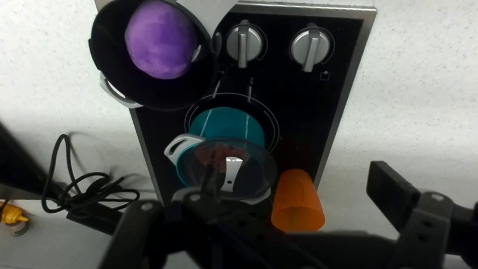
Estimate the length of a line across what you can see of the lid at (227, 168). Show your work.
Actual size ~ 12.7 cm
Endpoints: (176, 167), (276, 170)
Size in the image = sqrt((276 - 176)**2 + (170 - 167)**2) = 100 px
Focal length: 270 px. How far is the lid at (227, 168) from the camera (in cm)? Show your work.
Distance = focal length * actual size / size in the image = 270 * 12.7 / 100 = 34.3 cm
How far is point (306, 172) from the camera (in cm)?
45.1
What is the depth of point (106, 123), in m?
0.431
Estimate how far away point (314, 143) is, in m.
0.408
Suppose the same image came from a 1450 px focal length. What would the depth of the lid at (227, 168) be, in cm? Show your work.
Distance = focal length * actual size / size in the image = 1450 * 12.7 / 100 = 184.2 cm
